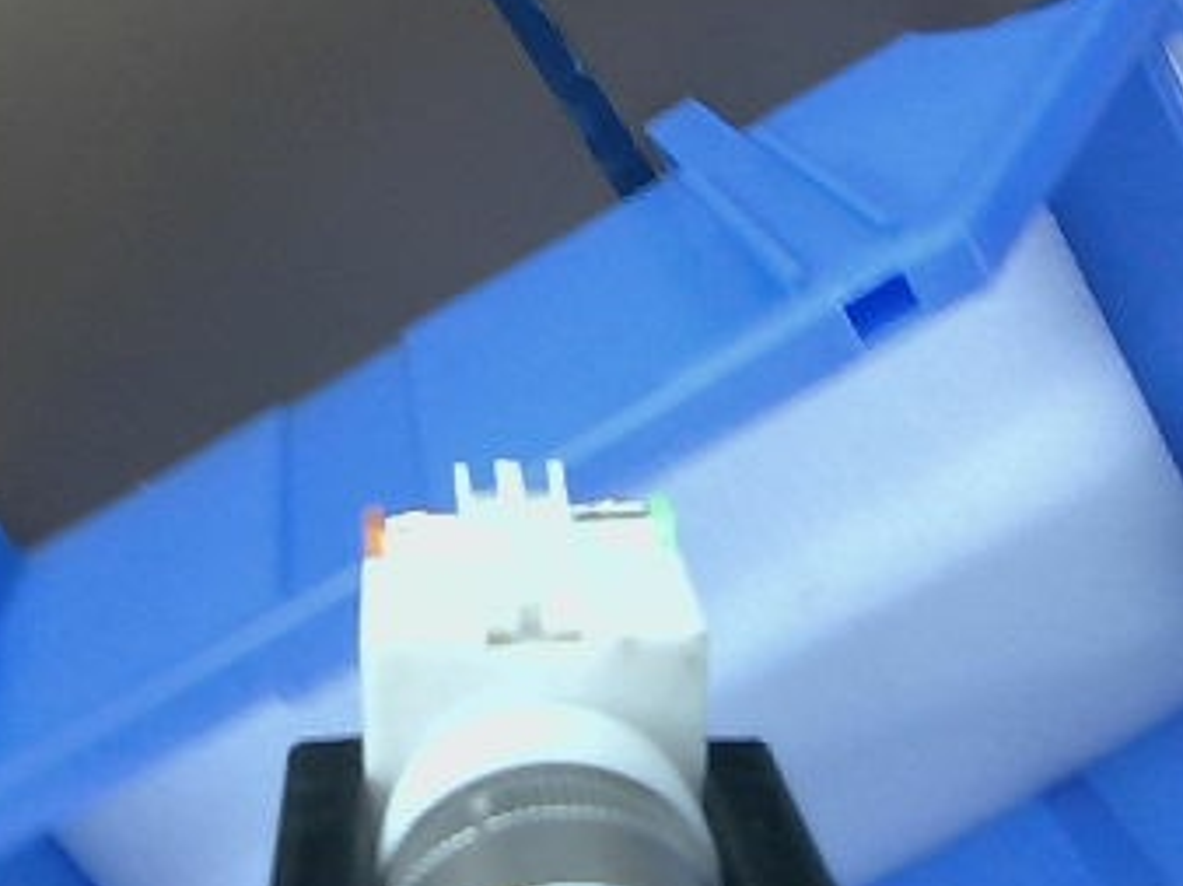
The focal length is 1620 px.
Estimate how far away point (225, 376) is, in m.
0.384
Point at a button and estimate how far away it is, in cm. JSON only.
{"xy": [544, 796], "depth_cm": 13.3}
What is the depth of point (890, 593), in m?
0.392
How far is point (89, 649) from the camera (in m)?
0.318
